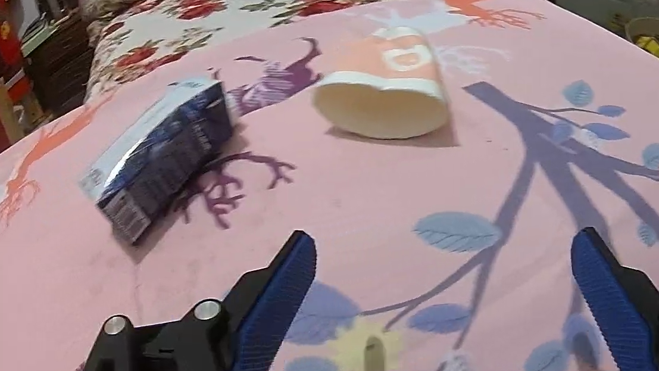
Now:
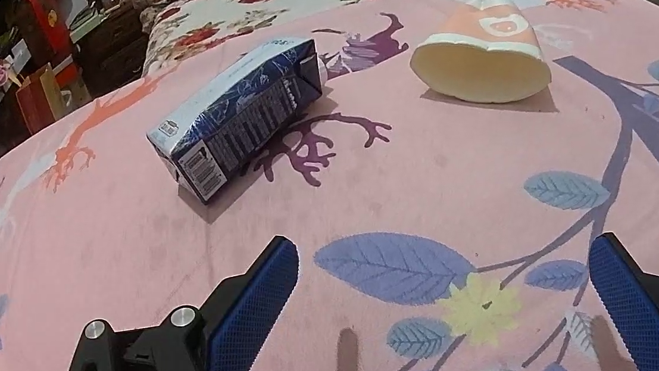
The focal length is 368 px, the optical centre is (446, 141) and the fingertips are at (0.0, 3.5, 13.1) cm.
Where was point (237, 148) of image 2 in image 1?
[156, 192]
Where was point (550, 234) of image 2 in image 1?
[436, 278]
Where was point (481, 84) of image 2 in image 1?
[381, 121]
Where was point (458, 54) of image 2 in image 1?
[356, 93]
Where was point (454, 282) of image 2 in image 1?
[341, 324]
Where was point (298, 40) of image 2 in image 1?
[208, 83]
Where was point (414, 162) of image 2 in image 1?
[313, 204]
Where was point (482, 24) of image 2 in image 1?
[385, 57]
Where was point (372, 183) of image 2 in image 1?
[274, 226]
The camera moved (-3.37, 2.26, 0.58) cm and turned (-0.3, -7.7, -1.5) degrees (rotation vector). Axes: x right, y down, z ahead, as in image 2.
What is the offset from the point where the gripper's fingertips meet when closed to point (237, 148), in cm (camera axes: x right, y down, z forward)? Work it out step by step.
Match in image 1: (156, 192)
Lens distortion: too large to triangulate
Depth by eye ≈ 19.4 cm
Right of the camera ≈ -12.4 cm
Down from the camera ≈ 0.4 cm
Offset = (right, down, depth) - fingertips = (-12.4, 0.4, 19.4) - (0.0, 3.5, 13.1) = (-12.4, -3.1, 6.3) cm
Is that point where the fingertips would close? no
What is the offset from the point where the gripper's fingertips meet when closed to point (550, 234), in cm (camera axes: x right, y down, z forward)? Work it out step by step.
Match in image 1: (436, 278)
Lens distortion: too large to triangulate
Depth by eye ≈ 16.9 cm
Right of the camera ≈ 5.1 cm
Down from the camera ≈ 4.5 cm
Offset = (right, down, depth) - fingertips = (5.1, 4.5, 16.9) - (0.0, 3.5, 13.1) = (5.1, 1.0, 3.8) cm
Is that point where the fingertips would close? no
